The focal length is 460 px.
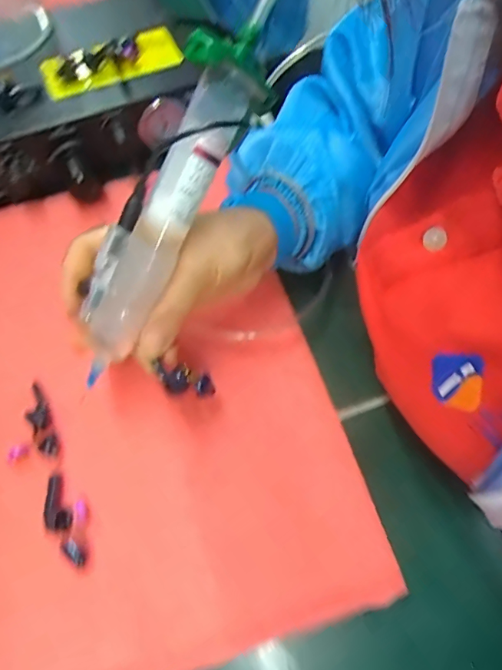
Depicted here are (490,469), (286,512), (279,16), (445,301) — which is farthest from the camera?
(279,16)

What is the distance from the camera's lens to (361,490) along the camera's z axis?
274 mm

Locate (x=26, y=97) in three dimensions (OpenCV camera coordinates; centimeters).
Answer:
(-17.2, -18.2, 35.4)

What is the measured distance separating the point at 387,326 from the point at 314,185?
0.114 m

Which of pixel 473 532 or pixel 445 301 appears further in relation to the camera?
pixel 473 532

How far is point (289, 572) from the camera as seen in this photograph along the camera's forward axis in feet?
0.845

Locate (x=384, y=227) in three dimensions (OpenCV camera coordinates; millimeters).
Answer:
(77, -62, 266)

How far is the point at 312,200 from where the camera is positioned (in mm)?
305

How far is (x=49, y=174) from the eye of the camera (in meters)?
0.381

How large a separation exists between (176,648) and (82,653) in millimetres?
50

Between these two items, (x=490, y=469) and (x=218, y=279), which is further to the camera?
(x=218, y=279)

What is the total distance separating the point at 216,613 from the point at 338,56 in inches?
14.76

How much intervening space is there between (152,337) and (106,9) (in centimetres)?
32.1

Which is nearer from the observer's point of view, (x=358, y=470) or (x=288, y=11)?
(x=358, y=470)

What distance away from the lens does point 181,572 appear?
258mm

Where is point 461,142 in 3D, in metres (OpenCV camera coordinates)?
(0.103, -0.094, 0.227)

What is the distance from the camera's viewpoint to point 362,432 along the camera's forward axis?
11.98 inches

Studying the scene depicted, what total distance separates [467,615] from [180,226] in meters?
0.268

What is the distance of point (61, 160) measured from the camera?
36.7 cm

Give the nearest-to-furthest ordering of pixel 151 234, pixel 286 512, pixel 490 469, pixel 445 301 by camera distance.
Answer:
pixel 490 469 < pixel 445 301 < pixel 151 234 < pixel 286 512

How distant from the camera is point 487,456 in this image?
0.647 feet

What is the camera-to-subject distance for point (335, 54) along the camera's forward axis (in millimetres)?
342

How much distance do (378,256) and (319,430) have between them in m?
0.111
